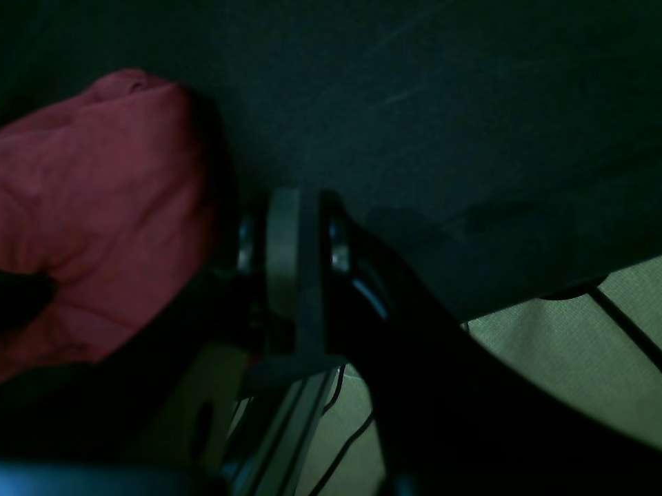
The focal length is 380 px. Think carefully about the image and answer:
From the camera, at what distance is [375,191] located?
208mm

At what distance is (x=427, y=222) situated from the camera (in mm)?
207

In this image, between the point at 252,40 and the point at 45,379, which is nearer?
the point at 252,40

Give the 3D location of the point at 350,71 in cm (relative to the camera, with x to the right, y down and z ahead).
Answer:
(0.9, -8.9, 19.2)

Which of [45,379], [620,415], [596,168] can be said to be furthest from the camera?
[620,415]

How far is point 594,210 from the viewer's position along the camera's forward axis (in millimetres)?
189

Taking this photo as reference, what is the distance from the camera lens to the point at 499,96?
18.3 centimetres

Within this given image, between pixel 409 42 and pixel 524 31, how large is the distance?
4.9 cm

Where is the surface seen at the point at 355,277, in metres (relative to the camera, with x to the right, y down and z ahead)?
(0.005, 0.006, 0.077)

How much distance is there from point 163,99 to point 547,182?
0.204 meters

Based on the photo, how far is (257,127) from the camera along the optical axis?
0.688 feet

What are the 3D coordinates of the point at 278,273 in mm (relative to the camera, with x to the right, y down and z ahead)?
(-12, 6, 83)

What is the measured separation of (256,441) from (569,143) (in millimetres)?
344

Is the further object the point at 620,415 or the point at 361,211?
the point at 620,415

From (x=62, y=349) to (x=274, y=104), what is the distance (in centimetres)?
23.5

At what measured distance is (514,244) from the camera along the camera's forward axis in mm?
202

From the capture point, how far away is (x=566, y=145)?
18.3cm

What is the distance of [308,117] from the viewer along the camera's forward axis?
203 millimetres

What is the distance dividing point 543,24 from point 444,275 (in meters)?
0.124

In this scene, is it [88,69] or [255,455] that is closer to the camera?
[88,69]

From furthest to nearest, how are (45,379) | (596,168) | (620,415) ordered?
1. (620,415)
2. (45,379)
3. (596,168)

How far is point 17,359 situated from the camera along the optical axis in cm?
26.5

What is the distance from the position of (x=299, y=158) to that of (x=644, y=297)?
3.165 feet
